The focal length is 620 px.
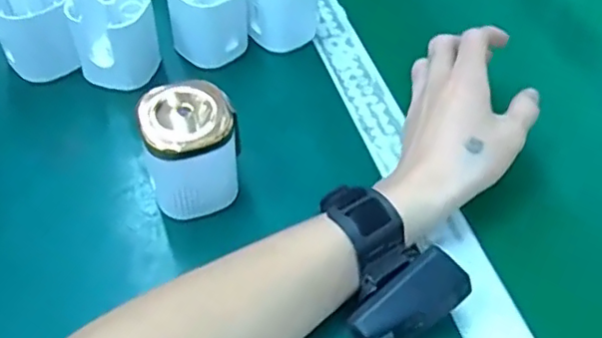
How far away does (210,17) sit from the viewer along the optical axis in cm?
48.9

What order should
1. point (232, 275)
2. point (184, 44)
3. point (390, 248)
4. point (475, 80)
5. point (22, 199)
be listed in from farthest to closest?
point (184, 44), point (22, 199), point (475, 80), point (390, 248), point (232, 275)

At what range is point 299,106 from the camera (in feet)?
1.60

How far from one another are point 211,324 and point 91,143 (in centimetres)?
22.1

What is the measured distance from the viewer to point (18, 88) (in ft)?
1.57

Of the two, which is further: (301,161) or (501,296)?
(301,161)

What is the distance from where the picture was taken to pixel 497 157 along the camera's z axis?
0.39 metres

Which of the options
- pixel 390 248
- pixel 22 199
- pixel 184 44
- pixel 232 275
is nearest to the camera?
pixel 232 275

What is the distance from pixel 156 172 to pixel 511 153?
231 mm

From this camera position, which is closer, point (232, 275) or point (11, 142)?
point (232, 275)

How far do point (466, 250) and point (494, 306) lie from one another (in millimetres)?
41

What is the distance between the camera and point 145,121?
375mm

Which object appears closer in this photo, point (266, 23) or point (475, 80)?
point (475, 80)

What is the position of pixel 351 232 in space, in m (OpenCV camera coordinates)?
(0.029, 0.036, 0.348)

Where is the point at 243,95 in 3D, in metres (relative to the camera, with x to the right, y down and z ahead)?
(-0.046, -0.059, 0.495)

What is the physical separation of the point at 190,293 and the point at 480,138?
0.20 metres

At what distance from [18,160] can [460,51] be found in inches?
12.58

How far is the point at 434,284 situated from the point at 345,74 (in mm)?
222

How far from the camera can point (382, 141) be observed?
18.32 inches

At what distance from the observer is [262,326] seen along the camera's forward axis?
0.32 meters

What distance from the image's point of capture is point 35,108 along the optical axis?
18.59 inches

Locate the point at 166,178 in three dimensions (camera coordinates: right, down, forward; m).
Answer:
(-0.087, 0.006, 0.409)

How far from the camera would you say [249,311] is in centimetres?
31.4
